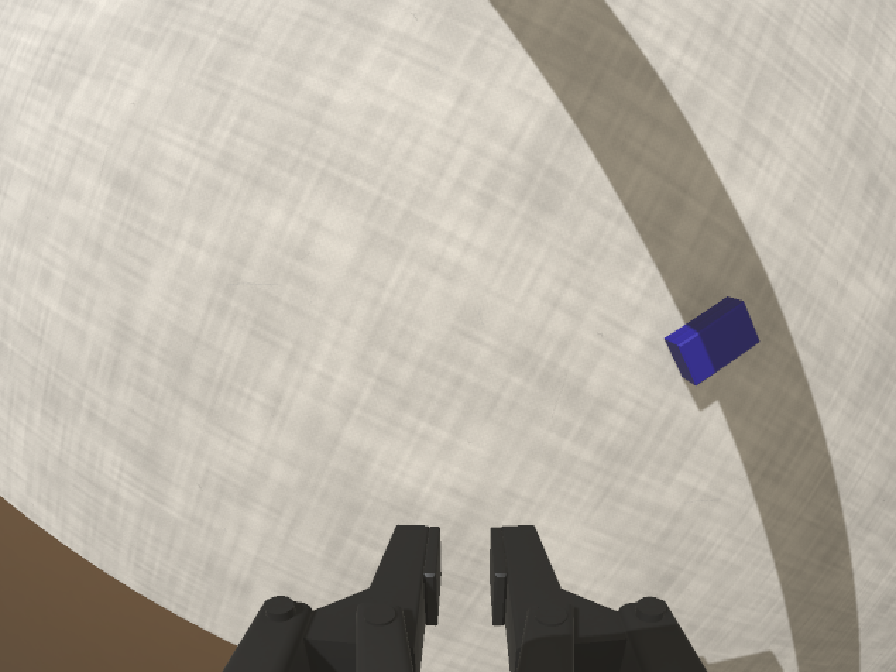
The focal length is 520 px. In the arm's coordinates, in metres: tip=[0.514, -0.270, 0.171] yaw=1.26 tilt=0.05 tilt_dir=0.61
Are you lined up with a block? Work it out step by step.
Block: pixel (713, 340)
Spot straight below the gripper: (454, 377)
Error right in the image ~ 0.112 m
Error up in the image ~ 0.019 m
Image right, in the arm's axes = (cos(yaw), sin(yaw)) = (cos(1.26), sin(1.26)) = (0.306, 0.952)
Image up, in the arm's axes = (-sin(yaw), cos(yaw)) = (-0.952, 0.306)
Move = error right * image right + error up * image up = 0.112 * (0.306, 0.952) + 0.019 * (-0.952, 0.306) = (0.016, 0.112) m
New position = tip + move = (0.514, -0.270) + (0.016, 0.112) = (0.530, -0.158) m
Length of the move = sqrt(0.016**2 + 0.112**2) = 0.113 m
Lined up (within 0.02 m)? 0.113 >= 0.02, so no
